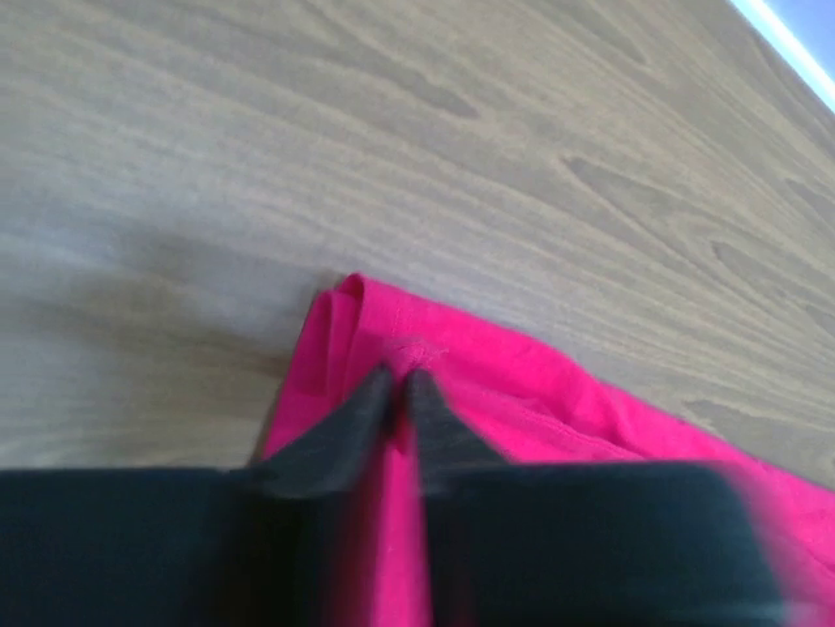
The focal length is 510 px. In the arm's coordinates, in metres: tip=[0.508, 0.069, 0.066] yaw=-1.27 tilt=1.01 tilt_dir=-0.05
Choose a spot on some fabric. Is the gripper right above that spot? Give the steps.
Fabric: pixel (398, 333)
Where the gripper would land: (356, 369)
Error right in the picture: about 0.017 m
Error up in the picture: about 0.012 m
Picture right, in the arm's axes = (cos(yaw), sin(yaw)) = (cos(-1.27), sin(-1.27)) = (0.296, -0.955)
Picture up, in the arm's axes = (-sin(yaw), cos(yaw)) = (0.955, 0.296)
Move = error right * picture right + error up * picture up = 0.017 * (0.296, -0.955) + 0.012 * (0.955, 0.296) = (0.016, -0.013) m
New position = tip + move = (0.508, 0.069) + (0.016, -0.013) = (0.524, 0.056) m
Length of the move = sqrt(0.016^2 + (-0.013)^2) = 0.021 m
Lined up (within 0.02 m)? 0.021 >= 0.02, so no
